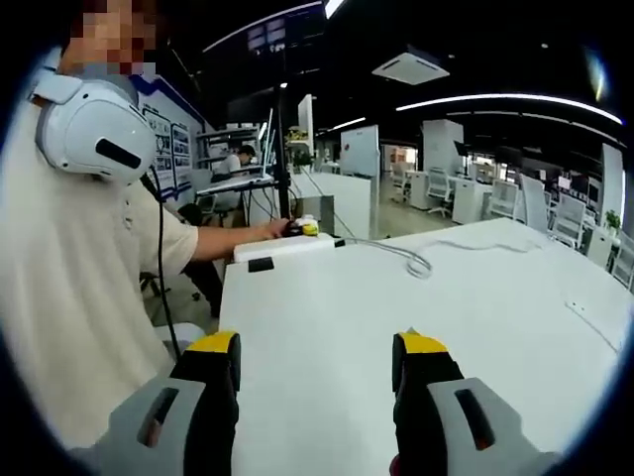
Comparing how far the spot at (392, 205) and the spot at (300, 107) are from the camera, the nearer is the spot at (300, 107).
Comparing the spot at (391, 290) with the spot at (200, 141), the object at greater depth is the spot at (200, 141).
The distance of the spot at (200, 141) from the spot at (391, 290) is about 542 cm.
